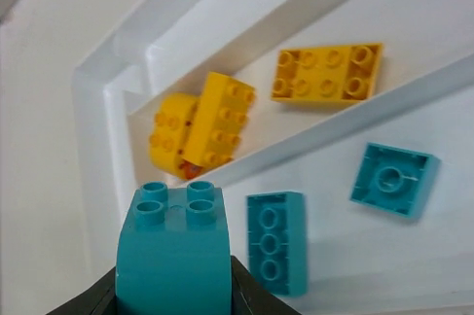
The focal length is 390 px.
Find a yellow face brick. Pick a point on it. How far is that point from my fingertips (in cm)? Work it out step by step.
Where the fingertips would meet: at (181, 264), depth: about 14.9 cm
Yellow face brick: at (319, 76), depth: about 22.0 cm
Ahead = object depth - fingertip depth = 22.0 - 14.9 = 7.1 cm
Right of the fingertips: about 7.7 cm
Down from the fingertips: about -9.9 cm
Straight-line distance = sqrt(ahead^2 + right^2 + down^2) = sqrt(7.1^2 + 7.7^2 + (-9.9)^2) = 14.4 cm
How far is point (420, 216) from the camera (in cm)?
20.0
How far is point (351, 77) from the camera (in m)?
0.21
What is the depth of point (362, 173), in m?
0.20
